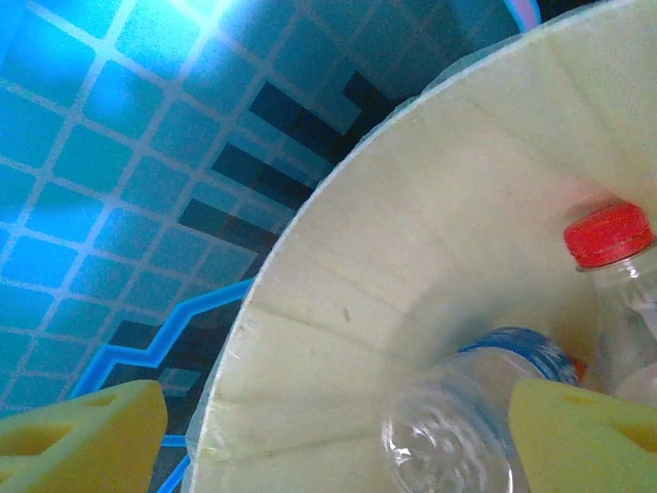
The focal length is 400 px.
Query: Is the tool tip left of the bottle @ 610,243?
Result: yes
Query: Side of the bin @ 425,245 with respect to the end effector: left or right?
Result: right
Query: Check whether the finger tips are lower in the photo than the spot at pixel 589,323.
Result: yes
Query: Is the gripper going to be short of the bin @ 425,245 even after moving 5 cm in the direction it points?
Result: yes
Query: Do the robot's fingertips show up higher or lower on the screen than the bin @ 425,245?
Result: lower
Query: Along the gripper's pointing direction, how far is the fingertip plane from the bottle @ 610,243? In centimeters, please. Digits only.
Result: 8.0
